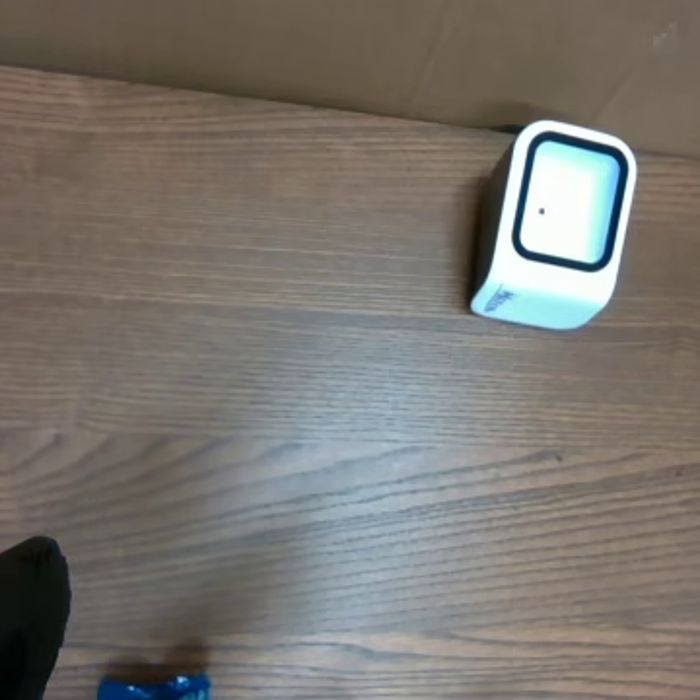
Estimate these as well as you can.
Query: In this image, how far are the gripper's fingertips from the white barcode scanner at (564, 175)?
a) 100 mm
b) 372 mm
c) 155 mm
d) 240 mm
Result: b) 372 mm
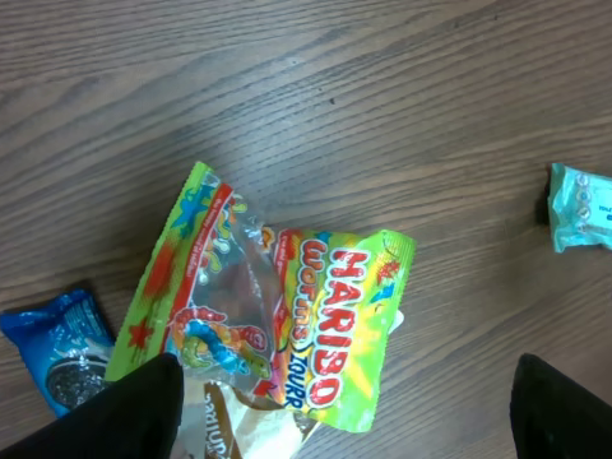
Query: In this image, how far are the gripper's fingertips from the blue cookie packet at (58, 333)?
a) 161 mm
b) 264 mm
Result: b) 264 mm
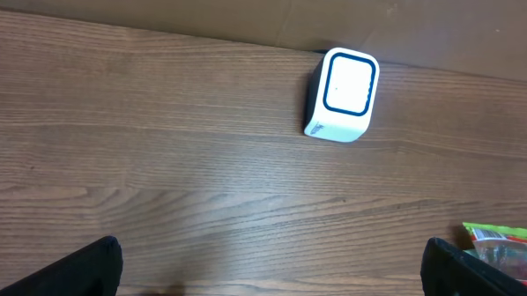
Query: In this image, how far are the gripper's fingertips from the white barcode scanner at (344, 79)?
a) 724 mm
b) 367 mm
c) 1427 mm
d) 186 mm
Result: b) 367 mm
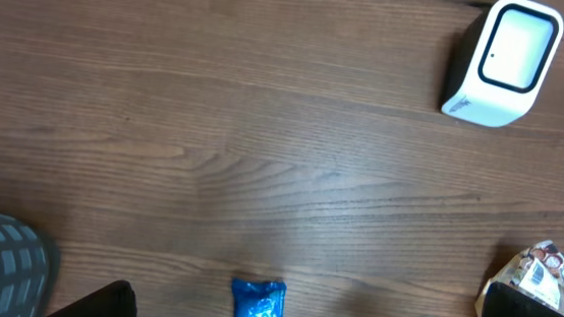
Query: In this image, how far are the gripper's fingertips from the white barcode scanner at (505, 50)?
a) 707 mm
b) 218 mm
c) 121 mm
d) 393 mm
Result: d) 393 mm
